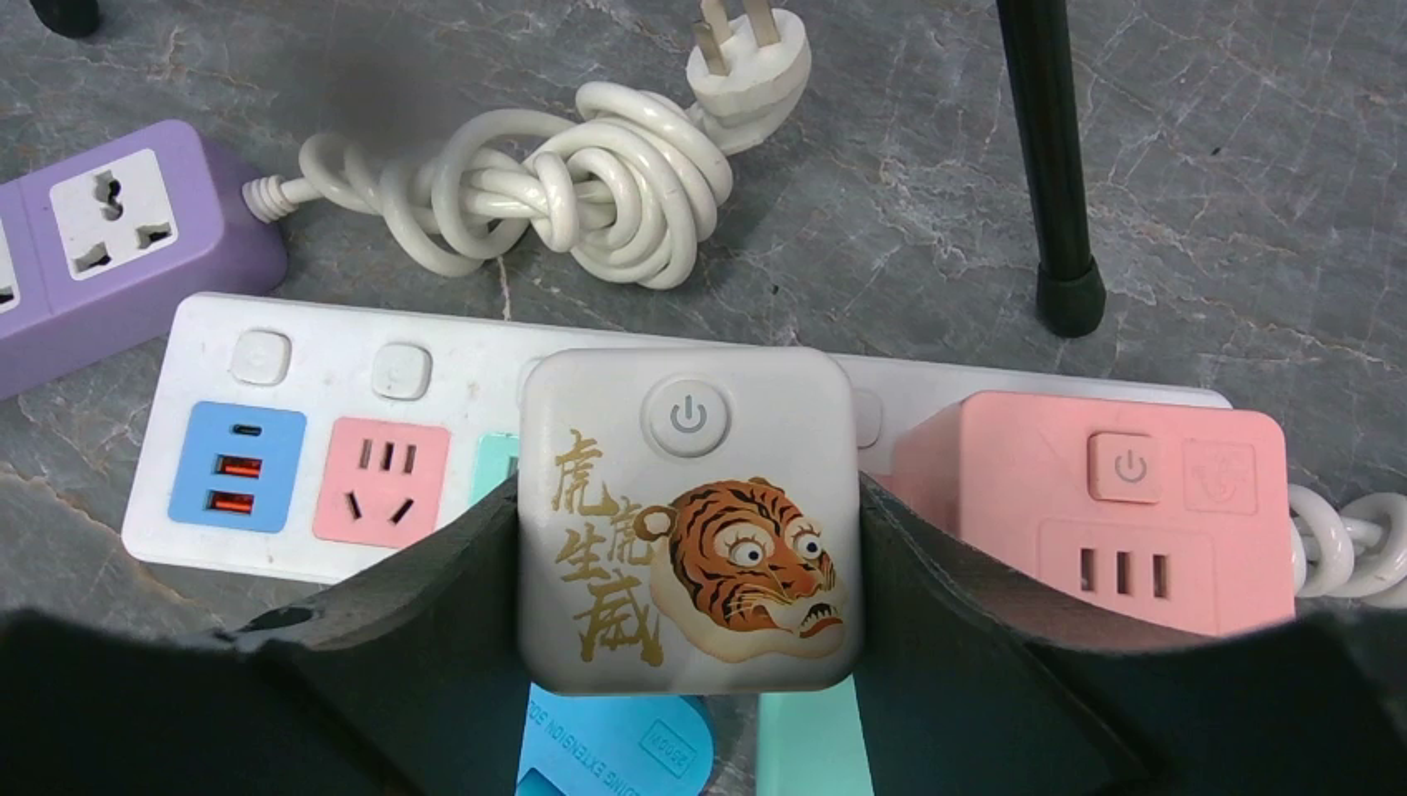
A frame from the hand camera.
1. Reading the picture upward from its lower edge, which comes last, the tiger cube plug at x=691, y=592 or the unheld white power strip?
the unheld white power strip
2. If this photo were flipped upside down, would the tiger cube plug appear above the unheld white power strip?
yes
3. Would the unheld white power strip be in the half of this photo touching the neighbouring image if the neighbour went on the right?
no
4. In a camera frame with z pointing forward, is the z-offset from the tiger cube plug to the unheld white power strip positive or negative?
positive
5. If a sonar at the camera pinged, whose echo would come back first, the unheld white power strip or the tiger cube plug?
the tiger cube plug
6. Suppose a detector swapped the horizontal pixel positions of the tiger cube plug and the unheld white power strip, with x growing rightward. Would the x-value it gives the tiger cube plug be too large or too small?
too small
